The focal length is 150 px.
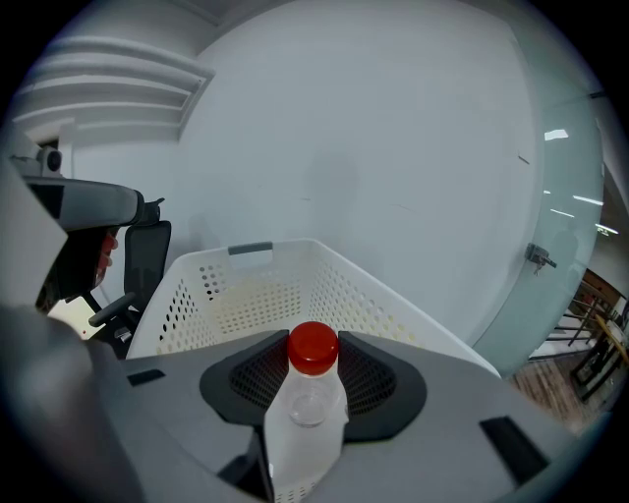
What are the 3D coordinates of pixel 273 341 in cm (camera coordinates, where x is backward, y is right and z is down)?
(-8.5, -2.4, 5.2)

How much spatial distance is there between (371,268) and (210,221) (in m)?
1.171

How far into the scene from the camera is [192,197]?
39.81 inches

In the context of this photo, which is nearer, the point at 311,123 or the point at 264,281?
the point at 264,281

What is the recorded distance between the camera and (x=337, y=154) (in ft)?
1.886

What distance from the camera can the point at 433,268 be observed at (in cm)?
59.9

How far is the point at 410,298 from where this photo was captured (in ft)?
2.256

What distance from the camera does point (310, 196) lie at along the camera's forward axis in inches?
27.19

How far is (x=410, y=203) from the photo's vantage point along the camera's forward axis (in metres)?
0.547

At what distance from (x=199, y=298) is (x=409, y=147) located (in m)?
0.831

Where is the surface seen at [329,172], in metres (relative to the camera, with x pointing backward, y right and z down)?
(-0.616, 0.081, -0.386)

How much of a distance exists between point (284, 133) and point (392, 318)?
33.65 inches

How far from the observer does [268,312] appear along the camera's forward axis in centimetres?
32.3

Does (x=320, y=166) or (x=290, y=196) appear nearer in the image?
(x=320, y=166)

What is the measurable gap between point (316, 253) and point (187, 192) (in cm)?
142.2

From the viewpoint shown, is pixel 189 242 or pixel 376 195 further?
pixel 189 242

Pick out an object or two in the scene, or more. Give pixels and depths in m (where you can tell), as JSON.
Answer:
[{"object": "clear bottle", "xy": [311, 395]}, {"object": "red cap", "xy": [313, 347], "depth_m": 0.094}]

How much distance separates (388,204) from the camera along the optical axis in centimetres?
58.2
